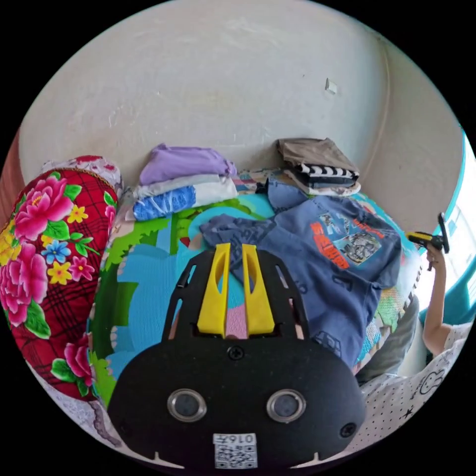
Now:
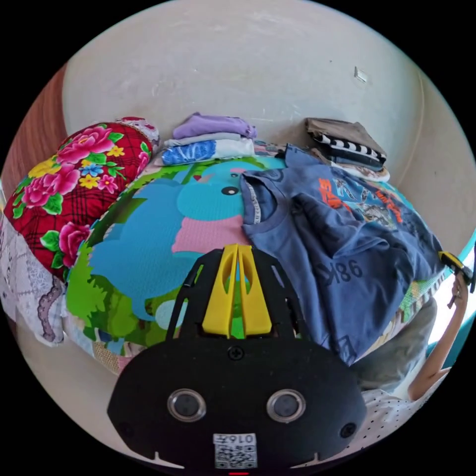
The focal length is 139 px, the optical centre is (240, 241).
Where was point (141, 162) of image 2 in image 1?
[109, 221]
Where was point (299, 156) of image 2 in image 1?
[280, 189]
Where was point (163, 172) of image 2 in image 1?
[139, 232]
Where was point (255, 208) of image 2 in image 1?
hidden
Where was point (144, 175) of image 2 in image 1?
[116, 237]
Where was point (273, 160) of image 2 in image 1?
[256, 199]
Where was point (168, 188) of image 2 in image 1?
[157, 263]
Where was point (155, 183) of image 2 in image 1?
[137, 254]
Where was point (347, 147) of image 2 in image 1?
[325, 172]
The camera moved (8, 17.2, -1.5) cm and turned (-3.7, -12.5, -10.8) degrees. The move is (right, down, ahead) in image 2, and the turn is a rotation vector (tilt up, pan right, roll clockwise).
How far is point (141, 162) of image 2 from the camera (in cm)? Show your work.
Match in image 1: (109, 221)
Lens distortion: too large to triangulate
Depth ~ 47.0 cm
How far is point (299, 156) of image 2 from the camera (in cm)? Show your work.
Match in image 1: (280, 189)
Lens distortion: too large to triangulate
Depth ~ 53.8 cm
